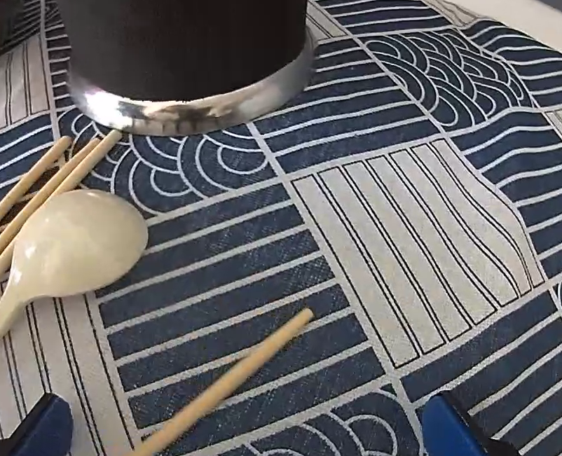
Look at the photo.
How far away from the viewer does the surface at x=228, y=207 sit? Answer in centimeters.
The camera sees the surface at x=228, y=207 at a depth of 14.3 cm.

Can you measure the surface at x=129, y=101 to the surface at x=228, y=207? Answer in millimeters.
The real-world distance between the surface at x=129, y=101 and the surface at x=228, y=207 is approximately 61 mm.

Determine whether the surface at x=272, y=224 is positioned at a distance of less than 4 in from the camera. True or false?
False

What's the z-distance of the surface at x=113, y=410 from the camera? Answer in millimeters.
From where the picture was taken, the surface at x=113, y=410 is about 105 mm away.

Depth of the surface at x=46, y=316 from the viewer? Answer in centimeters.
The surface at x=46, y=316 lies at roughly 11.8 cm from the camera.

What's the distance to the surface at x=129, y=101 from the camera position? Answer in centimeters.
The surface at x=129, y=101 has a depth from the camera of 15.6 cm.

